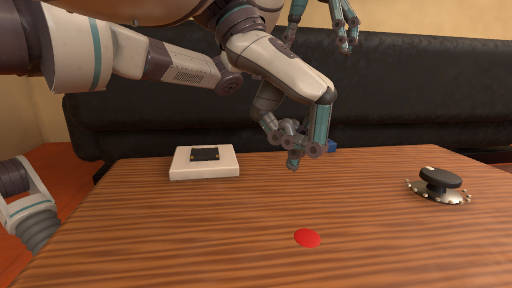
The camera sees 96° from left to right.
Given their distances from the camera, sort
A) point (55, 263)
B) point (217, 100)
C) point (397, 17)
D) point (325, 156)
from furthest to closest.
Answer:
point (397, 17), point (217, 100), point (325, 156), point (55, 263)

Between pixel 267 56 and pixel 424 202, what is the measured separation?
1.382ft

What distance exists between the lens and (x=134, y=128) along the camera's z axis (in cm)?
159.3

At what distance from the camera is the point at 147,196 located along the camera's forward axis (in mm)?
438

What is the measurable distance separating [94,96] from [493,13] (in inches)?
208.29

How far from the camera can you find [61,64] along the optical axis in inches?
15.60

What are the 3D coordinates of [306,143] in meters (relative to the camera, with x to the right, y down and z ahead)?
(0.061, -0.001, 0.281)

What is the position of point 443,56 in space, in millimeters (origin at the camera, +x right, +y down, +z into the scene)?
(1475, -688, 1825)

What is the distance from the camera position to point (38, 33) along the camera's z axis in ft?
1.284

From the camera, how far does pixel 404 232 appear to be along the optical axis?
1.204 feet

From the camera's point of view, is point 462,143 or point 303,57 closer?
point 303,57

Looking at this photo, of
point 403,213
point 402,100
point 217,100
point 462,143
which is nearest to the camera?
point 403,213

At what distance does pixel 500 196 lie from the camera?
0.479m

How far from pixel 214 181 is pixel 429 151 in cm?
66.4

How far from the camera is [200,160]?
0.534 metres

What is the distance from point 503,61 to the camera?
1.955 meters

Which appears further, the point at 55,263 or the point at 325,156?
the point at 325,156

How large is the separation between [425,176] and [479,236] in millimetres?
131

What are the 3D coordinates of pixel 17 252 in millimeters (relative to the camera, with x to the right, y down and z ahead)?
(-1326, 603, 1290)

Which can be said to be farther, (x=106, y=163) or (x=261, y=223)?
(x=106, y=163)

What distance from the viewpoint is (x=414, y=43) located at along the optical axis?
5.746ft

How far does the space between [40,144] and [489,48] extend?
466.3cm

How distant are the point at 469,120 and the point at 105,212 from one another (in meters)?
2.884
